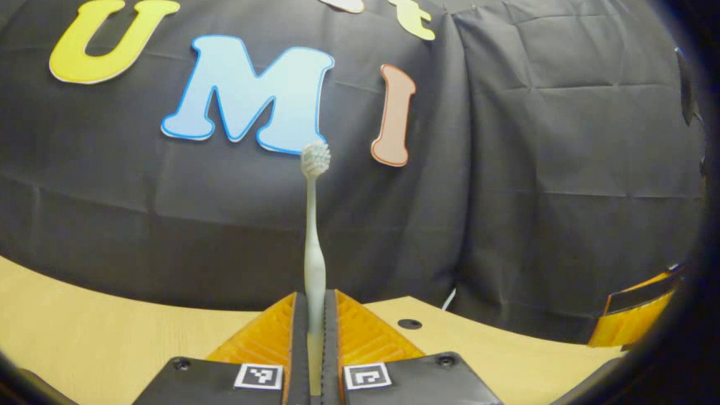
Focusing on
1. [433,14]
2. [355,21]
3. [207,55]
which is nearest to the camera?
[207,55]

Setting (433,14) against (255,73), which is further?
(433,14)

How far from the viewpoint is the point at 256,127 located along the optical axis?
613 mm

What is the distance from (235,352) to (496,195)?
1.085m

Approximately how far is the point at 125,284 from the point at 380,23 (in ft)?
4.325

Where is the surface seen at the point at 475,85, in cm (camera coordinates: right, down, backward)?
(57.6, -59.7, -106.3)

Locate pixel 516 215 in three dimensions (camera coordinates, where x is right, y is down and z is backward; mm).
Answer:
(616, 75, -906)

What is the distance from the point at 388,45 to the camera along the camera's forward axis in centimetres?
86.7

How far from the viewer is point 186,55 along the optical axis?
1.578ft

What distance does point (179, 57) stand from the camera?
470 millimetres

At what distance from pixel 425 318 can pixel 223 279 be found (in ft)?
1.862

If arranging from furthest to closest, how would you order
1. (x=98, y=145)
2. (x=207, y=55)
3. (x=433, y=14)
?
(x=433, y=14), (x=207, y=55), (x=98, y=145)

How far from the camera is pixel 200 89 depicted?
51.6 cm

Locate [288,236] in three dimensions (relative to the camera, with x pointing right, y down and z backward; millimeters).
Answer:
(-185, 104, -672)

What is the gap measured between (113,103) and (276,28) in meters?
0.550

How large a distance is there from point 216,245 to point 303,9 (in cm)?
91.0

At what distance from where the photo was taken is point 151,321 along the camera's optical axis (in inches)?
13.43

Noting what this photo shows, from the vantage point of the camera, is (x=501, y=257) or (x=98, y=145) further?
(x=501, y=257)

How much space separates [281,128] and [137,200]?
425mm

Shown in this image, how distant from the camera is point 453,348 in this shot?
0.501 m

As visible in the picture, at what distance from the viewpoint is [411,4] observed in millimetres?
945

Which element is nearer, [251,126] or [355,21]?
[251,126]

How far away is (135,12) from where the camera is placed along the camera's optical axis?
0.355 m
